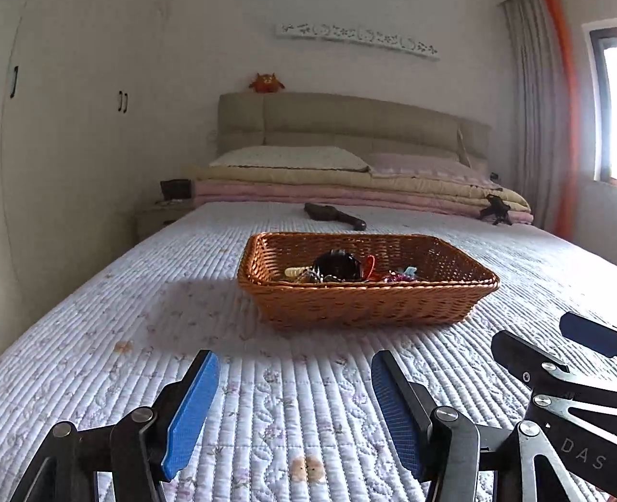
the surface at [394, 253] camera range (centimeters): 44
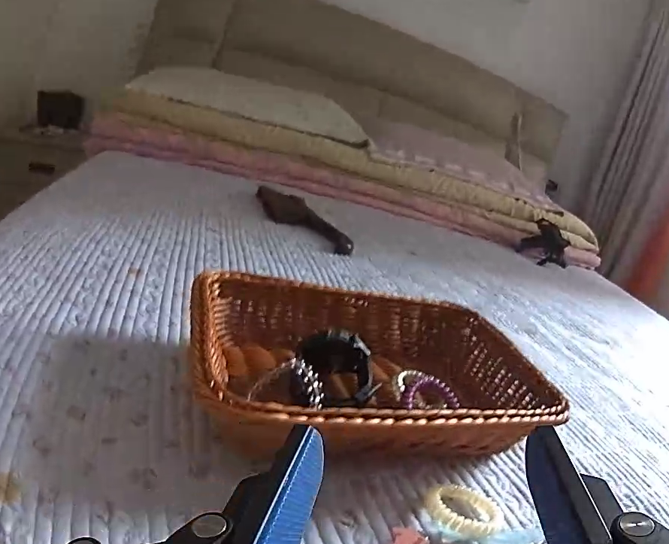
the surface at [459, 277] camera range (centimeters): 87
